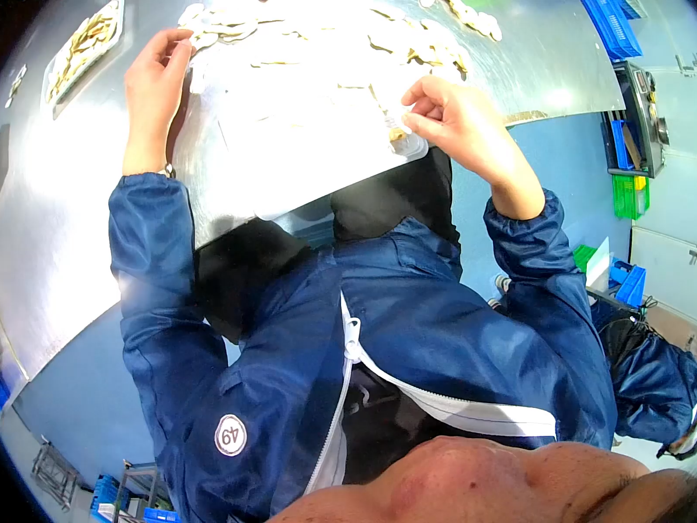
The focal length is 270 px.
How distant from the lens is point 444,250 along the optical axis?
0.423 metres

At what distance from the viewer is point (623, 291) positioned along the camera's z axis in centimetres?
90.8

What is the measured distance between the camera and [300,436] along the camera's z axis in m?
0.121

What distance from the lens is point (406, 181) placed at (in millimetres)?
393

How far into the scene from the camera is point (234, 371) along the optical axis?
17.5cm

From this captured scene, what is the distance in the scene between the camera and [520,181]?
0.689 feet

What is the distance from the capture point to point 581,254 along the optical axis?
125.9 cm

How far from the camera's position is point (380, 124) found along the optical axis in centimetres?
28.8

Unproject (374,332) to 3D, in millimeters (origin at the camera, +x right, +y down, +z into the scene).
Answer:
(16, 45, 167)

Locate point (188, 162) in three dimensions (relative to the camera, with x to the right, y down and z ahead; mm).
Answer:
(-193, -116, 261)

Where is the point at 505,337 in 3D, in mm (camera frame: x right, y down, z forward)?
(107, 53, 157)

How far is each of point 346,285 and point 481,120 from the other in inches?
7.70

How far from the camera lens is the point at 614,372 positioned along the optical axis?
0.470 meters
